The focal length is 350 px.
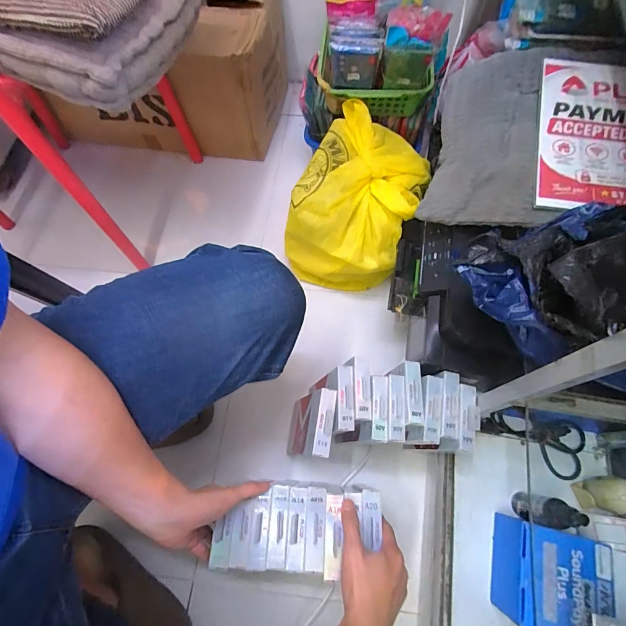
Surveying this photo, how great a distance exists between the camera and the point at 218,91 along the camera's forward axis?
0.82 metres

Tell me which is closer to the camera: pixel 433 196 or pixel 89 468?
pixel 89 468

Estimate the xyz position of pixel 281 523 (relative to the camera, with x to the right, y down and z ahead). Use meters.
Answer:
(-0.043, 0.292, 0.484)

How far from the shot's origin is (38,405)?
303mm

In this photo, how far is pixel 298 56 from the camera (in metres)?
1.07

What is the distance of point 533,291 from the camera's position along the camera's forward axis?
0.39m

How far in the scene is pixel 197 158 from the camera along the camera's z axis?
103.3 centimetres

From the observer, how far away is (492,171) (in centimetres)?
55.7

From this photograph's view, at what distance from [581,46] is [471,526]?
0.87m

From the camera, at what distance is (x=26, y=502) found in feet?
1.07

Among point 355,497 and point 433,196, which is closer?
point 355,497

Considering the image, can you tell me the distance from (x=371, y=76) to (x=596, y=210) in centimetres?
52.9

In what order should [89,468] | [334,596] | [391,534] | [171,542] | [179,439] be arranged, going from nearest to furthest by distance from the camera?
[89,468] < [171,542] < [391,534] < [334,596] < [179,439]

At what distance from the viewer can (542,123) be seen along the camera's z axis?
1.849 feet

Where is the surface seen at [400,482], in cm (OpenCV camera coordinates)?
(16.9, 32.8, 67.4)

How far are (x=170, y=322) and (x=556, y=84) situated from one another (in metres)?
0.73

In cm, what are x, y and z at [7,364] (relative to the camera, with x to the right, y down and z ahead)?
(-24.9, 4.2, 28.4)

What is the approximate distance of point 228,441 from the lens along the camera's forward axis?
72.1 centimetres

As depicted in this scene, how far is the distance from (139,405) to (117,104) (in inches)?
16.54

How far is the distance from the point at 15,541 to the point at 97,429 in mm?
112

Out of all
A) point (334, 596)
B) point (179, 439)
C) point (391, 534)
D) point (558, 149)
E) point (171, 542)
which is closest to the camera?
point (171, 542)

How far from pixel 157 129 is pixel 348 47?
60.1 cm

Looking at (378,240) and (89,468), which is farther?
(378,240)
